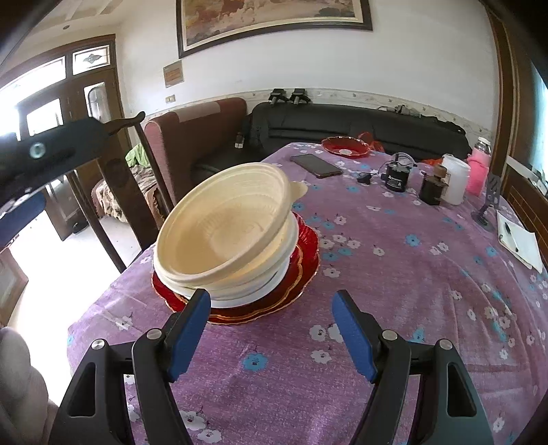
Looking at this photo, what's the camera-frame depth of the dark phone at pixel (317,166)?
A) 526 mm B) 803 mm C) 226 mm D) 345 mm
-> A
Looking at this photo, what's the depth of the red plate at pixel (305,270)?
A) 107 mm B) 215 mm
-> B
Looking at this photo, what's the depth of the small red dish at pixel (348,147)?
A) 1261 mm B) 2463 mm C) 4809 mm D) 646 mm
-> D
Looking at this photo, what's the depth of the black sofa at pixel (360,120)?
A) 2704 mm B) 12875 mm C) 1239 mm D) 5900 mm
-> C
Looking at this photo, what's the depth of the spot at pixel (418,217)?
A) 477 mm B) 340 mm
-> B
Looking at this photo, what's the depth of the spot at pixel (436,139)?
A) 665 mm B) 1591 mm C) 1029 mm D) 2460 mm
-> C
